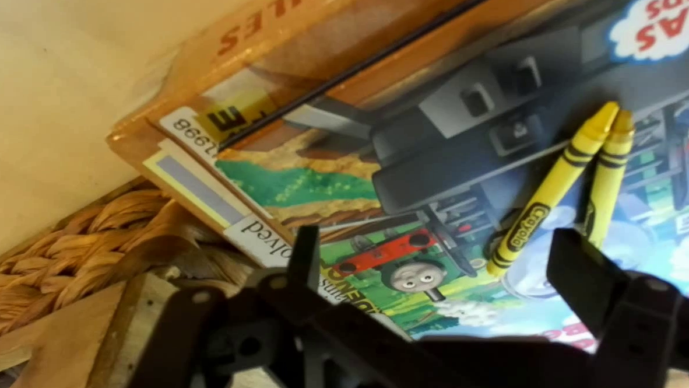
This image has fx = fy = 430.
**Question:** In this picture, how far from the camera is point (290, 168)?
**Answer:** Approx. 15.4 cm.

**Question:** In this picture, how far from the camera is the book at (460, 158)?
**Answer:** Approx. 15.2 cm.

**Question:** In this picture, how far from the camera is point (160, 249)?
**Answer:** Approx. 17.3 cm.

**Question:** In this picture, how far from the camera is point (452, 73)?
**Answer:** Approx. 12.8 cm.

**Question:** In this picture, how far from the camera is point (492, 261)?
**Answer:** Approx. 18.5 cm.

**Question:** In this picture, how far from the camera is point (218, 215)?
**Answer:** Approx. 18.2 cm.

